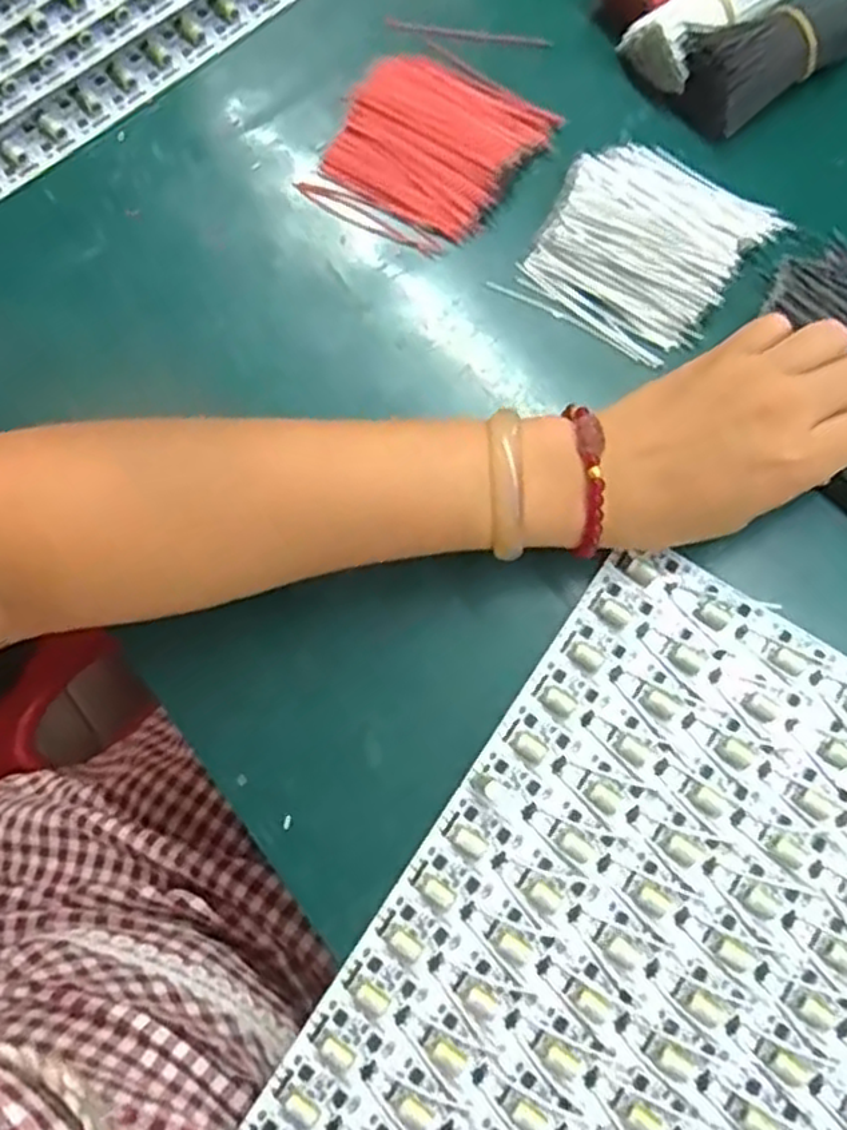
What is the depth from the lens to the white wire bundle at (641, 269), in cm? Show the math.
Opposite edges: (489, 285), (794, 228)
Real size across the view ~ 14.7 cm
Size in pixels = sqrt((794 - 489)**2 + (285 - 228)**2) = 310 px
Focal length ~ 860 px
Distance from the camera = focal length * real size / size in pixels = 860 * 14.7 / 310 = 40.8 cm
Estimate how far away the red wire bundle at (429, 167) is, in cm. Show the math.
Opposite edges: (476, 75), (380, 236)
Real size across the view ~ 9.3 cm
Size in pixels = sqrt((476 - 380)**2 + (236 - 75)**2) = 187 px
Distance from the camera = focal length * real size / size in pixels = 860 * 9.3 / 187 = 42.8 cm
